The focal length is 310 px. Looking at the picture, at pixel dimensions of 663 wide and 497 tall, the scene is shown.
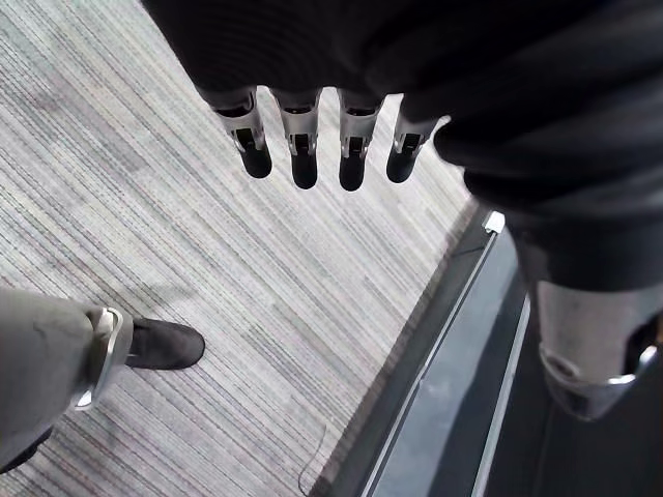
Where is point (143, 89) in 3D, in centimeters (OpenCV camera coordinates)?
(-34.2, -29.0, 54.7)

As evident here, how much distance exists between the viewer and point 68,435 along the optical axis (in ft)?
1.297

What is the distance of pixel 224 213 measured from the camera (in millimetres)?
563

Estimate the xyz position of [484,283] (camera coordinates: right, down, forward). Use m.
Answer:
(0.289, 0.053, 0.640)

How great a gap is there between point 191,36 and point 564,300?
0.342 feet

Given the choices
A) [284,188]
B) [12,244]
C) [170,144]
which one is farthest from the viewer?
[284,188]

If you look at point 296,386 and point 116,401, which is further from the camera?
point 296,386

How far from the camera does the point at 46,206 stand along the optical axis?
44.5cm

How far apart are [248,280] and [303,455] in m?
0.306

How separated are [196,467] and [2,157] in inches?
20.23

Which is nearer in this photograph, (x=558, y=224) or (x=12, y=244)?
(x=558, y=224)

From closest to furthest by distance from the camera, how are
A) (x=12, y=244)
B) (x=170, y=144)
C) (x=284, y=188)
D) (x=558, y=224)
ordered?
(x=558, y=224) → (x=12, y=244) → (x=170, y=144) → (x=284, y=188)

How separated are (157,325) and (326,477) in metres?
0.370

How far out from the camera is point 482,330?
60.8cm

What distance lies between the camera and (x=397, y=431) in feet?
1.586

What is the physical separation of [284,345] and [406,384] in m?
0.222

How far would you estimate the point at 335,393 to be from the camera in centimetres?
57.8

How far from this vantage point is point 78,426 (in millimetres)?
402

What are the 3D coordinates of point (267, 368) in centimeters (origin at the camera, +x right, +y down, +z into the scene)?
(-12.4, 18.7, 53.2)

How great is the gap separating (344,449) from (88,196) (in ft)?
1.907

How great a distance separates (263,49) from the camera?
71 mm

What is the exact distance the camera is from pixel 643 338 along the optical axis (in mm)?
73

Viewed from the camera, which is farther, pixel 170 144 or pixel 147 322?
pixel 170 144
